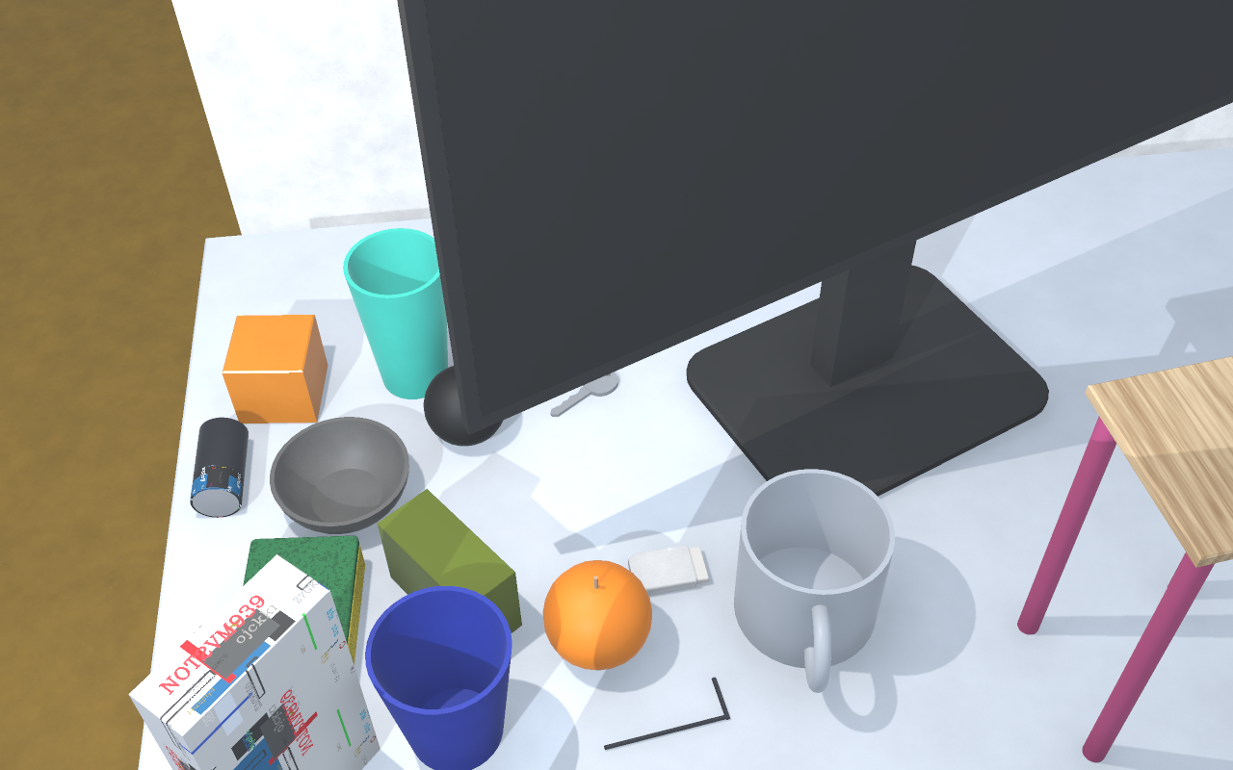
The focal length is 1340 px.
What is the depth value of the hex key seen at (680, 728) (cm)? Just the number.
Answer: 79.0
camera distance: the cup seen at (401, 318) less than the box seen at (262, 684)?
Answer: no
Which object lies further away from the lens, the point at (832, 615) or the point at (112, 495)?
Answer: point at (112, 495)
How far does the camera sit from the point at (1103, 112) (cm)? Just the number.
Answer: 88.1
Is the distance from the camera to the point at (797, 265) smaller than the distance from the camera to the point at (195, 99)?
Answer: yes
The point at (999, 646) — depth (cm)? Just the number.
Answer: 82.6
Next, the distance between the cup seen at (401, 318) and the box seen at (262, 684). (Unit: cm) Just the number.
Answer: 31.2
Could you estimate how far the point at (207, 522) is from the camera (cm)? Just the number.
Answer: 89.7
